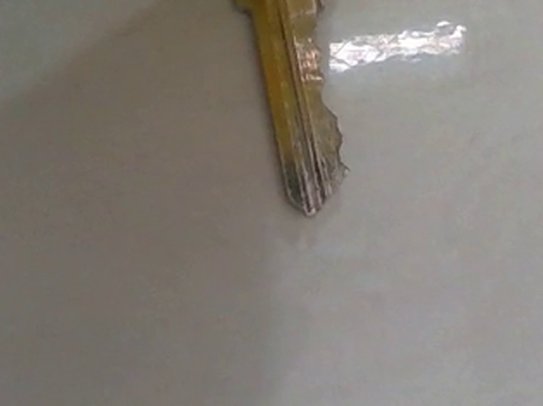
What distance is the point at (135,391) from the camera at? 7.3 cm
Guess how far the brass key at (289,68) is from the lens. 8.6 cm
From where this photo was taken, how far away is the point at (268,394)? 7.5 cm
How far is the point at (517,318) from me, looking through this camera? 8.3 cm
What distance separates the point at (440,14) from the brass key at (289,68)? 2.5 cm
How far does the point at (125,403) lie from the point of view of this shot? 7.2 cm
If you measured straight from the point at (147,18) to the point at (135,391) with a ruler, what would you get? 4.5 cm
